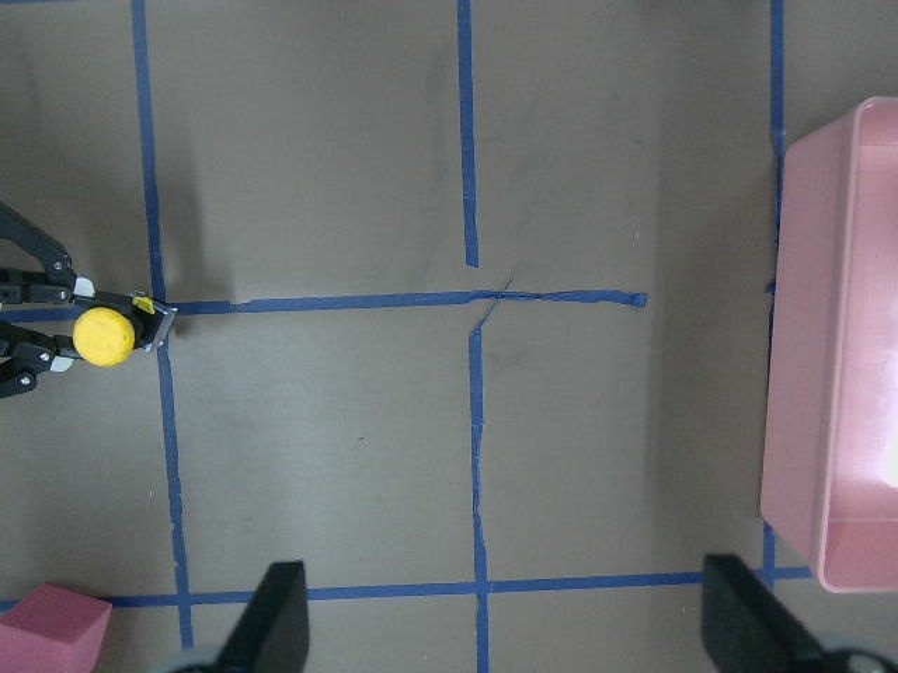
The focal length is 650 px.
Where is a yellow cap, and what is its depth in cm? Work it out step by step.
Pixel: (104, 332)
Endpoints: (91, 362), (116, 311)
Span in pixels = √((116 - 91)² + (362 - 311)²) = 57 px
True span ≈ 3.6 cm
Depth = focal length × true span / span in pixels = 650 × 3.6 / 57 = 41.1 cm
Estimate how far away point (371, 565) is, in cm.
52.8
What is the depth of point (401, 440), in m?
0.517
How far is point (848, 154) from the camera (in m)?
0.406
